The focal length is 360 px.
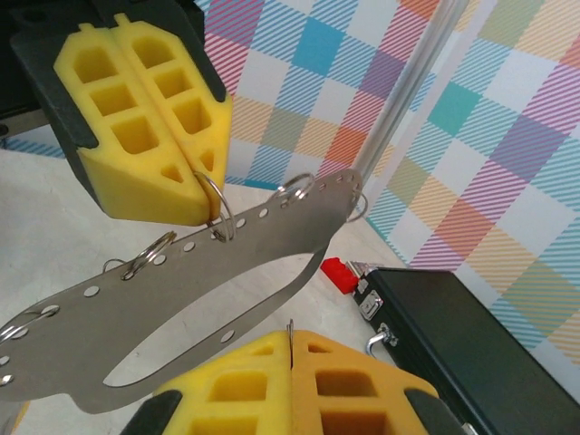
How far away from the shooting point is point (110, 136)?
10.0 centimetres

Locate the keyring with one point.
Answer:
(159, 248)

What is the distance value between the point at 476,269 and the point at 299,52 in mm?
522

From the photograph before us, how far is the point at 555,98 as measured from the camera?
565mm

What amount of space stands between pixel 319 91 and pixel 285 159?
0.17 m

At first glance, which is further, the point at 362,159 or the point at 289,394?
the point at 362,159

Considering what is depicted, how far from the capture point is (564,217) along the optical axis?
54.0cm

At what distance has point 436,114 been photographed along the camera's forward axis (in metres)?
0.75

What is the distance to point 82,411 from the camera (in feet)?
0.96

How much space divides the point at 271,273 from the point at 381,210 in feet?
1.37

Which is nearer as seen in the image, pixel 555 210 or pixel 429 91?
pixel 555 210

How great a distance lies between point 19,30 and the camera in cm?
10.2

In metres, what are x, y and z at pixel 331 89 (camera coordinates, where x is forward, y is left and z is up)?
(0.749, -0.096, 0.273)

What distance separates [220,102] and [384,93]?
772mm

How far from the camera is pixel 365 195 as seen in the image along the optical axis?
907 mm

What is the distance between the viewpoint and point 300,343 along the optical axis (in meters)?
0.08

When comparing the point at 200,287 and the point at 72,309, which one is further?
the point at 200,287

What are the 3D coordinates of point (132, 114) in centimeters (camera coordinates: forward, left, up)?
(10.3, 4.5, 3.0)

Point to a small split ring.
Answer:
[218, 207]
